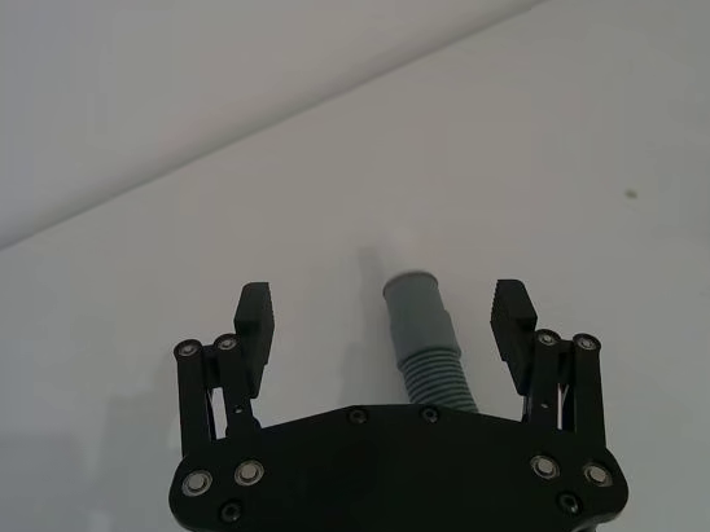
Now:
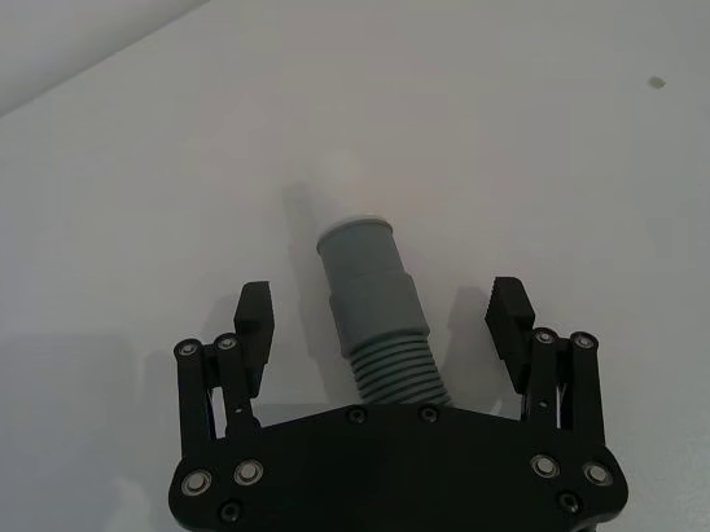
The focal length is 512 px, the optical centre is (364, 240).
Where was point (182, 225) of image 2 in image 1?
[289, 280]
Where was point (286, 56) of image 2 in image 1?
[364, 171]
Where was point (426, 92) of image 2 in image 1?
[461, 202]
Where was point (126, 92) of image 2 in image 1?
[253, 188]
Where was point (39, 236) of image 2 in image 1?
[193, 279]
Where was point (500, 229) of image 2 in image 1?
hidden
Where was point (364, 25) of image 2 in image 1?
[419, 153]
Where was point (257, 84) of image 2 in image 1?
[343, 189]
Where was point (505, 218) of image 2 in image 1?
hidden
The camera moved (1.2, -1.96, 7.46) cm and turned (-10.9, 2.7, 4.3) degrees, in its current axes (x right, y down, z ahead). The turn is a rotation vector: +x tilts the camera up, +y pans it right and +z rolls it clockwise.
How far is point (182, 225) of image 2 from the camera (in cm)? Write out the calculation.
Same point in image 1: (289, 280)
Lens distortion: small
With the camera's turn undone = (289, 280) rotated by (10.9, -2.7, -4.3) degrees = (263, 189)
Parallax in x = 263 - 182 = 81 px
Pixels from centre = 263 - 364 = -101 px
Depth = (focal length * move right - pixels from centre * move ahead) / parallax = (512 * 1.2 - (-101) * 7.46) / 81 = (614.4 - (-753.46)) / 81 = 1367.86 / 81 = 16.9 cm
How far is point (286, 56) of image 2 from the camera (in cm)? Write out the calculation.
Same point in image 1: (364, 171)
Lens distortion: small
With the camera's turn undone = (364, 171) rotated by (10.9, -2.7, -4.3) degrees = (330, 69)
Parallax in x = 330 - 286 = 44 px
Pixels from centre = 330 - 364 = -34 px
Depth = (focal length * move right - pixels from centre * move ahead) / parallax = (512 * 1.2 - (-34) * 7.46) / 44 = (614.4 - (-253.64)) / 44 = 868.04 / 44 = 19.7 cm
